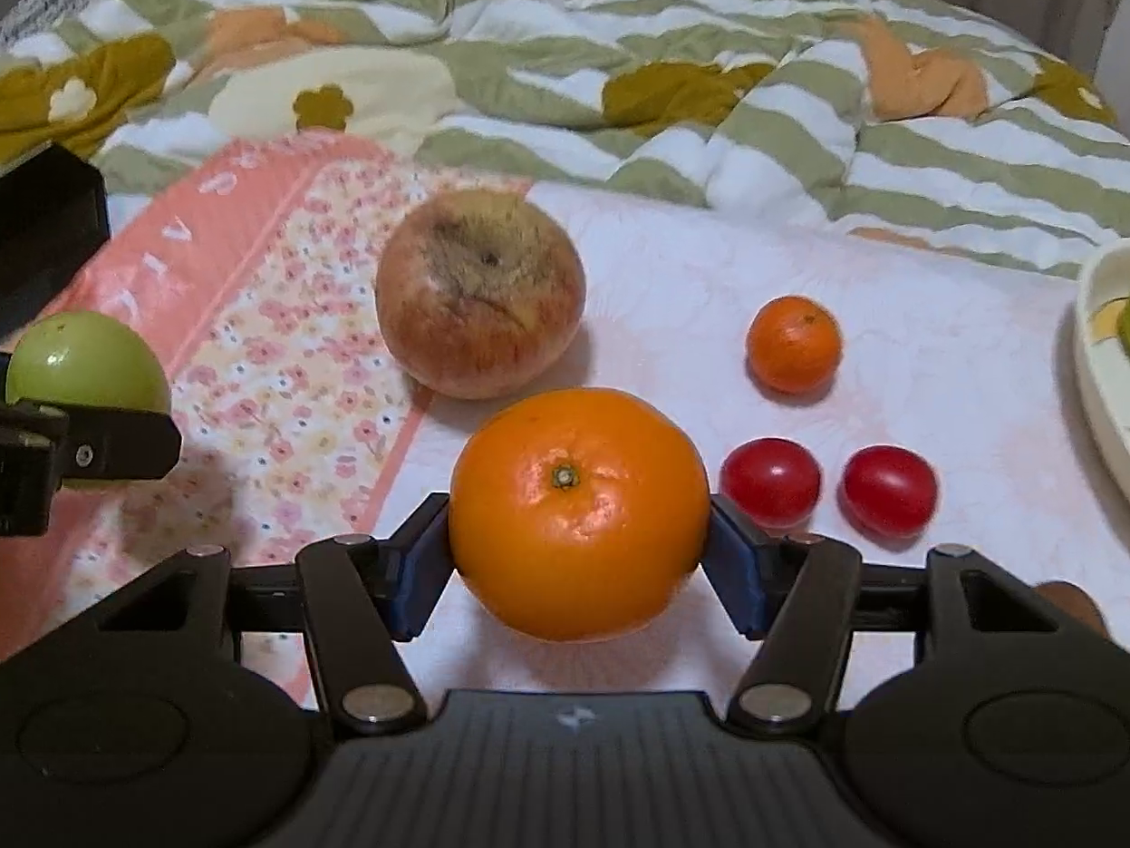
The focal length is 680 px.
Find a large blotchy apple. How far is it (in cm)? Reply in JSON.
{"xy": [481, 293], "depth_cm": 20.3}
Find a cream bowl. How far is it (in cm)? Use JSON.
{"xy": [1109, 415], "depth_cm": 20.0}
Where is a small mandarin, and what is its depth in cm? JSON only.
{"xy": [794, 345], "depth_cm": 23.2}
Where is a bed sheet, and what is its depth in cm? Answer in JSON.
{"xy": [747, 261], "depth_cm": 29.2}
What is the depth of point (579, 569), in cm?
11.2
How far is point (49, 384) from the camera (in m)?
0.136
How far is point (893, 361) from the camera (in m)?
0.257
